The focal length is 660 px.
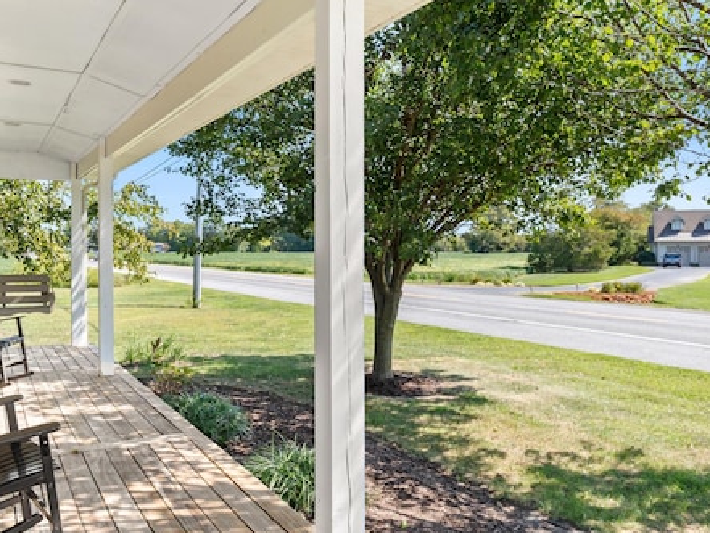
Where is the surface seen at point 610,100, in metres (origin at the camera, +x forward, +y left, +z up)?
(4.54, -1.72, 1.13)

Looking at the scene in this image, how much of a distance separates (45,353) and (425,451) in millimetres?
4217

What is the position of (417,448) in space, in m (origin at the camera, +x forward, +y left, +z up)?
(5.90, -0.54, -1.58)

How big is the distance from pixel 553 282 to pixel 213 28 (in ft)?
29.0

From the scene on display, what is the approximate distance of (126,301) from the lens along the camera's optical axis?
16.1 meters

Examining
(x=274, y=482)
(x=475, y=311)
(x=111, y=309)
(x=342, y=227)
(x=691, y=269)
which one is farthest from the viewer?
(x=475, y=311)

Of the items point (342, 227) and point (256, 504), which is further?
point (256, 504)

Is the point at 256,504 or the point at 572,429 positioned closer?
the point at 256,504

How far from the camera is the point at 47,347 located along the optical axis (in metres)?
7.49

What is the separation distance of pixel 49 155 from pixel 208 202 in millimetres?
2180

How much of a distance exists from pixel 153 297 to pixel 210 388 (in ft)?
30.5

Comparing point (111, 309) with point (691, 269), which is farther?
point (691, 269)

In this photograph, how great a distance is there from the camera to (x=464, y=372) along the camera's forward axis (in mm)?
9050

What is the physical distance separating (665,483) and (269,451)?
351cm

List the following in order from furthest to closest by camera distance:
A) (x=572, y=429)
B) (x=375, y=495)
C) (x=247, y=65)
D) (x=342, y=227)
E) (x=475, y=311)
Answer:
(x=475, y=311) > (x=572, y=429) > (x=375, y=495) > (x=247, y=65) > (x=342, y=227)

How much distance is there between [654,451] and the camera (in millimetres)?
6612

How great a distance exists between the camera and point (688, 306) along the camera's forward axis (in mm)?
10794

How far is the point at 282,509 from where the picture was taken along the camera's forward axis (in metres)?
2.89

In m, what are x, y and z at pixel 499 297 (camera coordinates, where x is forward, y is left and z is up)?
(13.13, -2.80, -0.58)

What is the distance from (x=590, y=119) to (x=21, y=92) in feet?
12.9

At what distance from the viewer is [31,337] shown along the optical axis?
35.2ft

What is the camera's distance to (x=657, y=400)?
8554 millimetres

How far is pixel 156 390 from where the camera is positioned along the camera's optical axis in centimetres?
613
